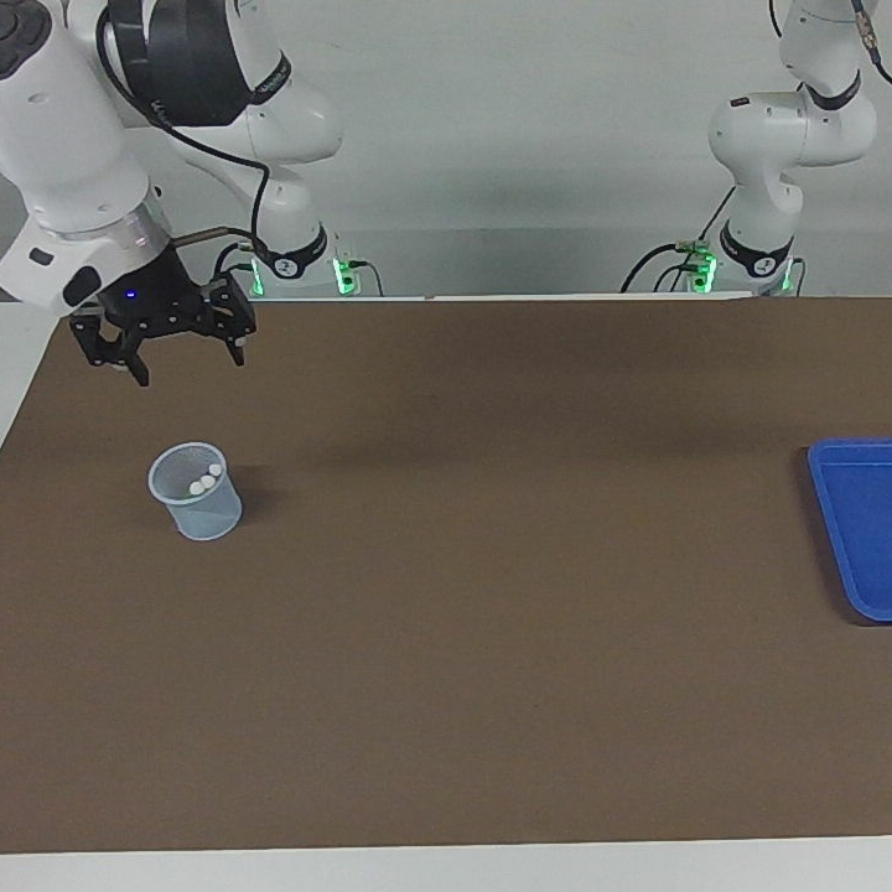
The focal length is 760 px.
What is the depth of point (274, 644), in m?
0.90
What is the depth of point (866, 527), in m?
1.00
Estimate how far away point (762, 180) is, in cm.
117.4
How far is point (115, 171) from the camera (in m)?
0.55
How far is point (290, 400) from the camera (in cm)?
111.9
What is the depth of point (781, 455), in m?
1.07
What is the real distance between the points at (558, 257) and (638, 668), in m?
1.32
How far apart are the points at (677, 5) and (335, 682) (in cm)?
138.4
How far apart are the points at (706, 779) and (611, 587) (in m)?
0.24
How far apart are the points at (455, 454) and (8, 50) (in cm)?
69.0
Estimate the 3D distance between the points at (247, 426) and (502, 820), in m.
0.64
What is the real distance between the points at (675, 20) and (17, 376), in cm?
133.6
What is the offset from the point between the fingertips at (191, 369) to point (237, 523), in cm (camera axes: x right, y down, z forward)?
-4.4, 17.7, 23.3
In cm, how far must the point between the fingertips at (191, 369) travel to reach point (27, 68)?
33.2
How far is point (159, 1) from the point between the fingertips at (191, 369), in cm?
33.3
